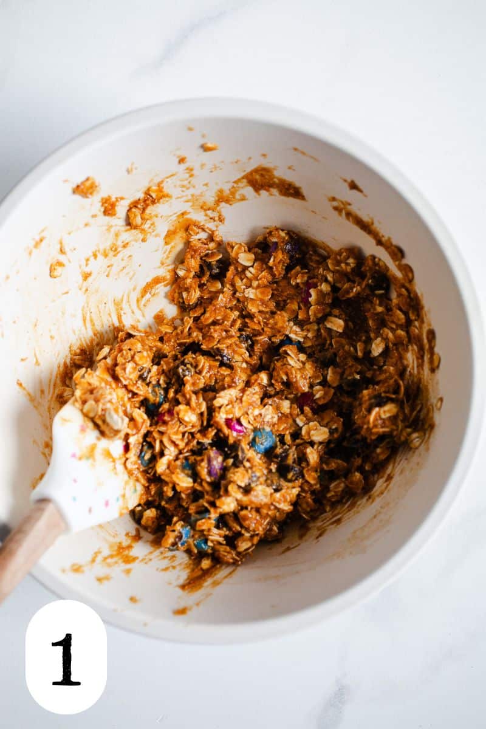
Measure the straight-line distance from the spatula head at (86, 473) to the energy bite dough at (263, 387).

0.097 m

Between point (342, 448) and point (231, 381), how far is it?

0.063 m

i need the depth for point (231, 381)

0.453 m

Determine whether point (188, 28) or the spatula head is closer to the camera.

the spatula head

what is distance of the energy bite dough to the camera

0.455 m

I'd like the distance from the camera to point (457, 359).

0.403 m

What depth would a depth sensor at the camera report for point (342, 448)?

0.448 m

